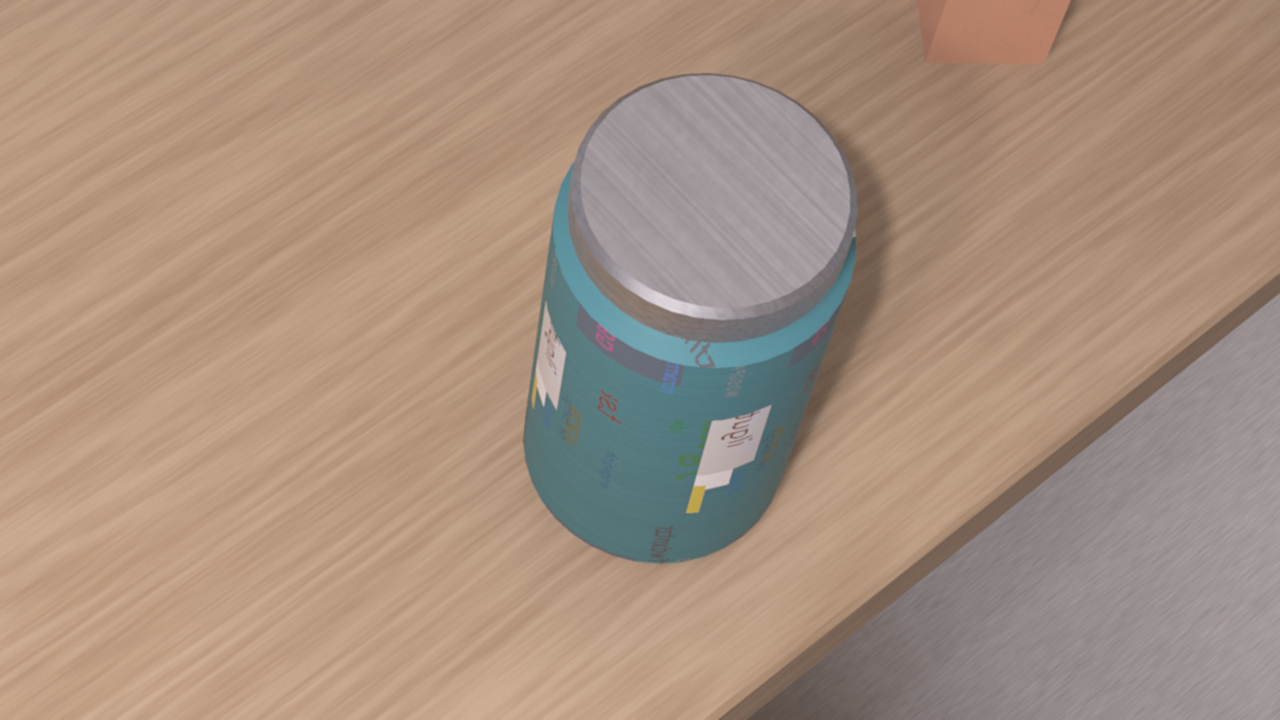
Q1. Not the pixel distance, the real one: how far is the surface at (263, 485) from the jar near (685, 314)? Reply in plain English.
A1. Looks like 6.7 inches.

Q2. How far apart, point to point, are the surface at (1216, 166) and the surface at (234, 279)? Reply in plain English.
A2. roughly 11.7 inches

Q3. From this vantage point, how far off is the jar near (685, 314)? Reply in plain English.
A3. About 23.1 inches.

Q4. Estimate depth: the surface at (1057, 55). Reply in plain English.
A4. Somewhere near 31.6 inches.

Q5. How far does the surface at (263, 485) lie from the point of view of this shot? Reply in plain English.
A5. About 27.9 inches.

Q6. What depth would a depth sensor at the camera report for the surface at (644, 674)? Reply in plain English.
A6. Estimated at 27.3 inches.

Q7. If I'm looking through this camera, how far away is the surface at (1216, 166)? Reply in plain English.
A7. Somewhere near 31.1 inches.

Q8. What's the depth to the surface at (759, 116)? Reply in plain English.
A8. Roughly 24.1 inches.

